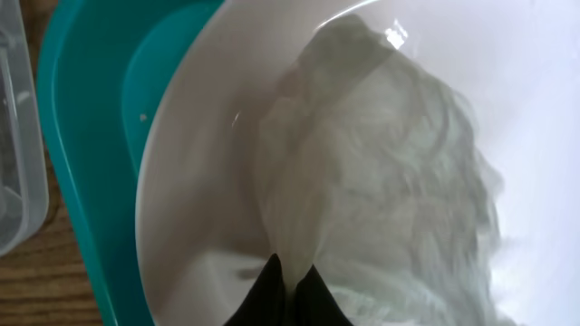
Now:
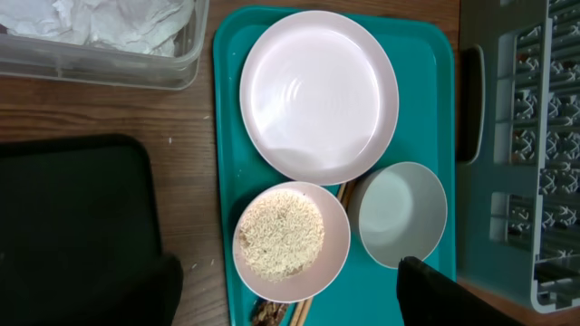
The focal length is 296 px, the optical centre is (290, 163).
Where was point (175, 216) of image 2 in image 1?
out of view
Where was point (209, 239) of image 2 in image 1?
out of view
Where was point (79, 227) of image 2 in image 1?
out of view
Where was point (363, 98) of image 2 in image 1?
out of view
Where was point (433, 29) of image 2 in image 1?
out of view
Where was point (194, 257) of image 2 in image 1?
out of view
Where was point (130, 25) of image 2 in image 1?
out of view
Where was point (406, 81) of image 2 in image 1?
out of view
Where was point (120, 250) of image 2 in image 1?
out of view
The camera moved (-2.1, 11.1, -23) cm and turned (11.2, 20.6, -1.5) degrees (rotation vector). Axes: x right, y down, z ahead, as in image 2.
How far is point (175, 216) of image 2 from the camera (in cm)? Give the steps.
Same point in image 1: out of view, so can't triangulate
Depth ≈ 29.7 cm
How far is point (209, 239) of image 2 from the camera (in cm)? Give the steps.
Same point in image 1: out of view, so can't triangulate
Depth ≈ 30.9 cm
